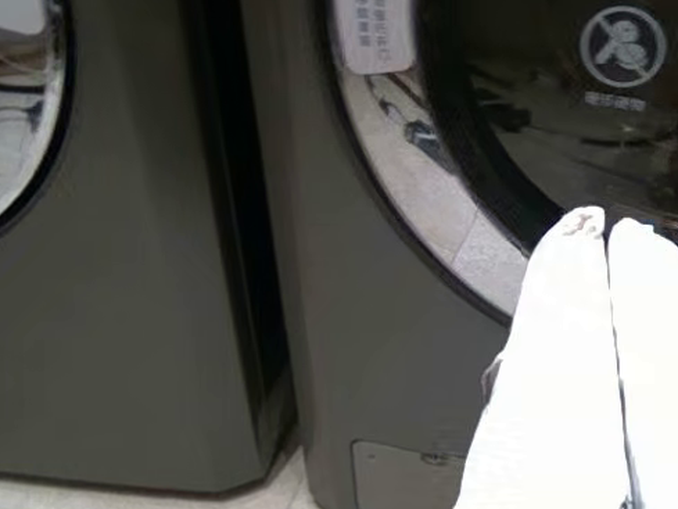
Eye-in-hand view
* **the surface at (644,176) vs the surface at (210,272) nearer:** The surface at (644,176)
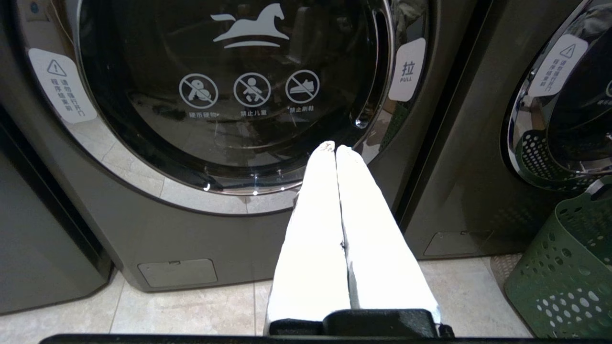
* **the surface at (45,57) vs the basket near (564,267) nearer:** The surface at (45,57)
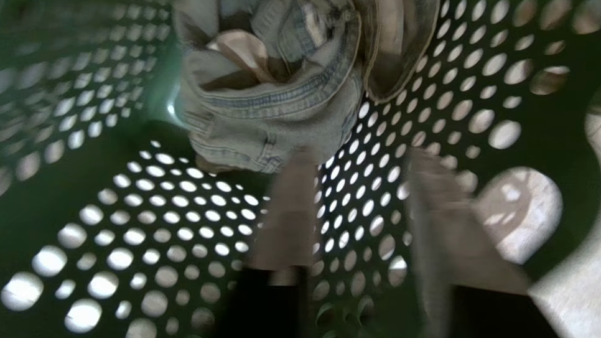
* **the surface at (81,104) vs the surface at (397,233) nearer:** The surface at (397,233)
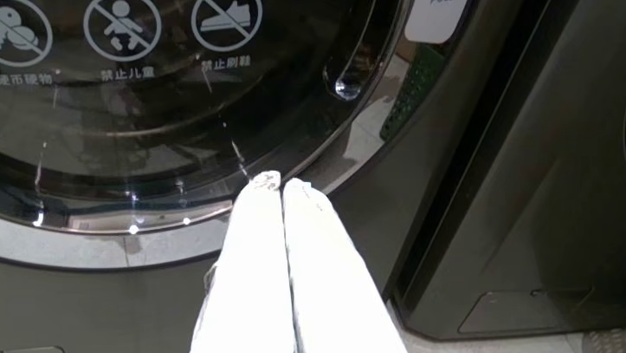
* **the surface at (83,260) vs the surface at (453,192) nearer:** The surface at (83,260)
